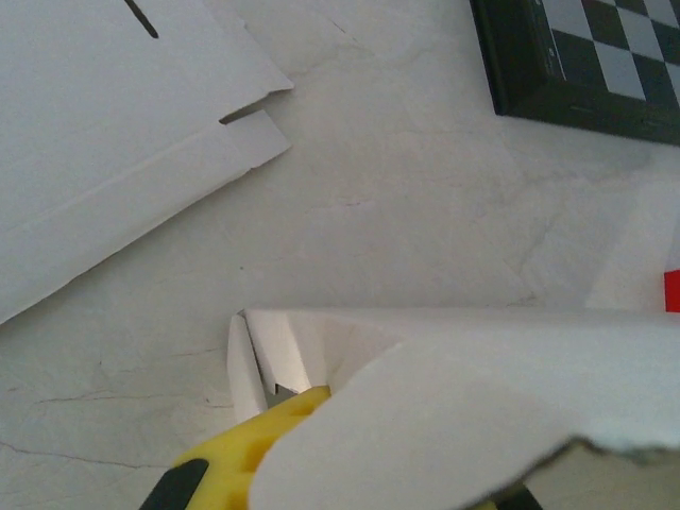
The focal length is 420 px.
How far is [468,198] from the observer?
25.3 cm

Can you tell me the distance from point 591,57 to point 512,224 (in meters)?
0.13

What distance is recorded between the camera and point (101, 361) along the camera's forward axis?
0.16m

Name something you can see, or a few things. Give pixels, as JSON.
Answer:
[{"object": "box", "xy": [479, 404]}]

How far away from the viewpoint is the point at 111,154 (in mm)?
163

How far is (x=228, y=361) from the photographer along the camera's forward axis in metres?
0.17

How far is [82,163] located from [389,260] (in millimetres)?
145

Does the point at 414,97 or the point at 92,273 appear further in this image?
the point at 414,97

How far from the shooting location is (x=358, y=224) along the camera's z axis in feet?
0.72

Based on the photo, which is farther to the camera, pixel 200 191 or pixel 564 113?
pixel 564 113

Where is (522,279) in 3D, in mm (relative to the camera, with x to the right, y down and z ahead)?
(114, 14, 252)

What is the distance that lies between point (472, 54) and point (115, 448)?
0.31 meters

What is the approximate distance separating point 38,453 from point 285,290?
10.8cm

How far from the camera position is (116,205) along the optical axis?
0.16m

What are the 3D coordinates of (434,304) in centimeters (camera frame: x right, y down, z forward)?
(5.3, 2.6, 22.3)

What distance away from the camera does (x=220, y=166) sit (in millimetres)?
182

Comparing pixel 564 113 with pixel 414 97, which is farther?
pixel 564 113

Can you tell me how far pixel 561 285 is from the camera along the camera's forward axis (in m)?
0.26
